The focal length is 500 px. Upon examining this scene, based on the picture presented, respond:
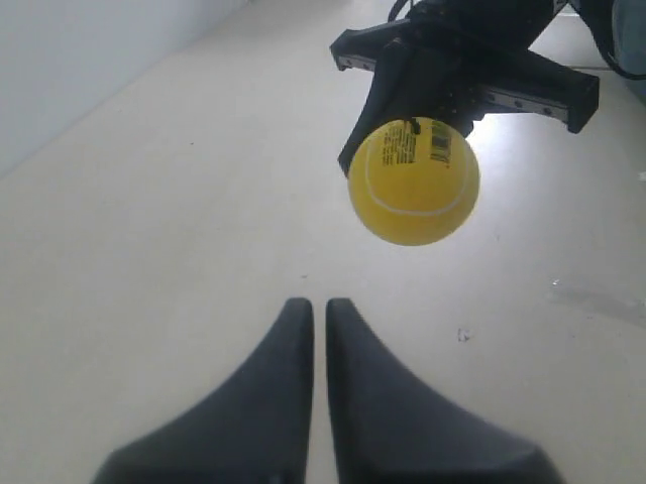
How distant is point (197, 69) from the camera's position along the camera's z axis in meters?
0.78

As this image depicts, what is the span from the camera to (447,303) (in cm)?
37.8

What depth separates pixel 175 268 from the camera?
42.2cm

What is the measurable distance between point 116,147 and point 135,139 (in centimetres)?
2.6

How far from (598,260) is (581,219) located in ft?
0.17

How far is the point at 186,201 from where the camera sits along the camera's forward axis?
0.50 meters

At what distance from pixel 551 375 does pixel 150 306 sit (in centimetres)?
29.2

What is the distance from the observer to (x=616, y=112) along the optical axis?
59.4 centimetres

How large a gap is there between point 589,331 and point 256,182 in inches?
12.91

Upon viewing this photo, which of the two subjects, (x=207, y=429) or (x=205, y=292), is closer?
(x=207, y=429)

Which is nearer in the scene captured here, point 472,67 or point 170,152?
point 472,67

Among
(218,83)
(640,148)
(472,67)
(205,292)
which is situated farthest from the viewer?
(218,83)

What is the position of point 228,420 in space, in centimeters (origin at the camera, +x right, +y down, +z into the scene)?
(-1.2, 2.6, 6.3)

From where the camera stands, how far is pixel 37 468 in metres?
0.29

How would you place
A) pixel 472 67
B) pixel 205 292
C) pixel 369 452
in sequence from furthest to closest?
pixel 205 292 → pixel 472 67 → pixel 369 452

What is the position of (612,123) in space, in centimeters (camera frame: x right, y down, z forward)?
(33.3, -10.9, 57.4)

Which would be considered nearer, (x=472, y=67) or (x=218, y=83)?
(x=472, y=67)

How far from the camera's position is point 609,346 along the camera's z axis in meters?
0.34

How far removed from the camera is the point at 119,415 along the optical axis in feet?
1.04

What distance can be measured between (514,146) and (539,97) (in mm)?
324

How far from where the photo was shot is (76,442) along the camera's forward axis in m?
0.30

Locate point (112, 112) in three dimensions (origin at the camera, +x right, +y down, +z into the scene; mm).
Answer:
(-279, -143, 670)

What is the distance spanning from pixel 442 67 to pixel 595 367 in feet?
0.74
